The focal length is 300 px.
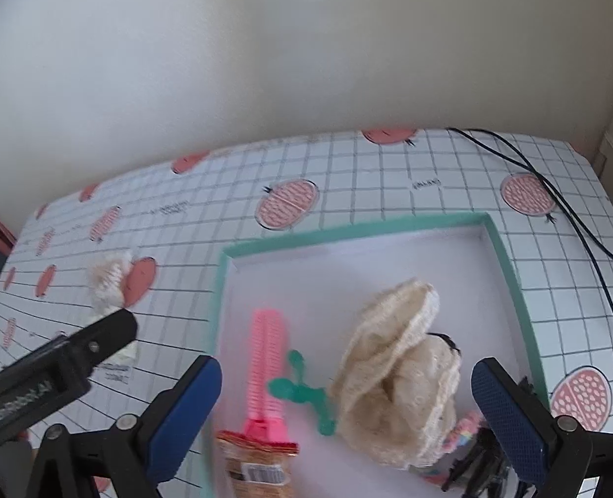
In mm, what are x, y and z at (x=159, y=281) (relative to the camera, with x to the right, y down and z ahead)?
(-163, 33, 306)

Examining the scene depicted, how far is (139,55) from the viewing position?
357 millimetres

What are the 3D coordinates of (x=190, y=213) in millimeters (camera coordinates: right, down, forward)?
(-144, -45, 355)

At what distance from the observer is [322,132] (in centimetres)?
43.7

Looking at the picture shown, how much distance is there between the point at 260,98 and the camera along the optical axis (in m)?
0.409

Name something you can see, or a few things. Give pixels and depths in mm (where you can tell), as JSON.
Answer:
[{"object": "brown wrapped snack bar", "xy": [265, 487], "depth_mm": 130}, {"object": "pink plastic comb", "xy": [266, 360], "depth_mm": 199}, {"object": "shallow teal-rimmed white box", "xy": [510, 267], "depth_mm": 184}, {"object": "black cable", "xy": [584, 238]}]

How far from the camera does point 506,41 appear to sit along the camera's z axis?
0.827 feet

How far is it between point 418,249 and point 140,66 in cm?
49.7

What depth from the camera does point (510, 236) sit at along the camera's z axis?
230 mm

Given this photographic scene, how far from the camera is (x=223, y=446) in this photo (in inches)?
5.86

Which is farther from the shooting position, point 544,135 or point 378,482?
point 544,135

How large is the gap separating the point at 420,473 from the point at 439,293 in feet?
0.447

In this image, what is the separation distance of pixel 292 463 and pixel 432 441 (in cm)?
10.9

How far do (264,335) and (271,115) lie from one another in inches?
13.57

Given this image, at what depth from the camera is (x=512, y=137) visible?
299 millimetres

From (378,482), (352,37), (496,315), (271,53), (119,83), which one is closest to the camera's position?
(378,482)

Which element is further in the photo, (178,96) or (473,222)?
(178,96)

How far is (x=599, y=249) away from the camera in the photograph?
0.192 m
